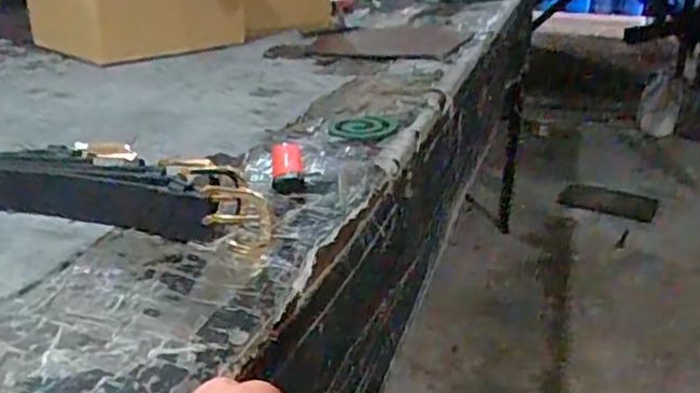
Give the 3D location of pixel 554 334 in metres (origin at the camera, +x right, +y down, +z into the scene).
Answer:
(0.477, 0.322, 1.498)

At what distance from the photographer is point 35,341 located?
30.0cm

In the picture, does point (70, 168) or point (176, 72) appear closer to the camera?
point (70, 168)

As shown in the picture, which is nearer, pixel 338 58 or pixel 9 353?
pixel 9 353

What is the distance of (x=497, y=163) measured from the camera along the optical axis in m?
2.193

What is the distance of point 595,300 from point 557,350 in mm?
198

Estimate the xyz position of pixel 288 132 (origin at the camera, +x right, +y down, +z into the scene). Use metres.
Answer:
(-0.056, -0.057, 0.576)

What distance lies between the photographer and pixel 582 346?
147.6cm

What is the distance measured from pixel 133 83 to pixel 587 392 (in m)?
1.114

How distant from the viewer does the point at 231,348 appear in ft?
0.975

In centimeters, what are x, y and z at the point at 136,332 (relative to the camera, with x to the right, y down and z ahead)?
(-10.4, 6.6, 30.6)

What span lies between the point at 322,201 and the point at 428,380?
102.8 centimetres

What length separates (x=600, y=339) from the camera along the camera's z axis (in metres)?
1.489

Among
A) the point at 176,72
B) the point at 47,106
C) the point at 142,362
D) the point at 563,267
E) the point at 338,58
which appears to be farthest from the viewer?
the point at 563,267

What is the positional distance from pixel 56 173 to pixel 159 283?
0.132 m

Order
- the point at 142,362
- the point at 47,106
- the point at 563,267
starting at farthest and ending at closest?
the point at 563,267 → the point at 47,106 → the point at 142,362

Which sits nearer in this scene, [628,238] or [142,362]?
[142,362]

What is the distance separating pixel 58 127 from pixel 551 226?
1620 millimetres

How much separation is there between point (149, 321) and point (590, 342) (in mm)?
1367

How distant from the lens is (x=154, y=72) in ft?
2.562

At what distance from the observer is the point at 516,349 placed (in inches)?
57.15

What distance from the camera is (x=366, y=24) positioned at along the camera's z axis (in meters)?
1.119

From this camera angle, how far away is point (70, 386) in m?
0.271
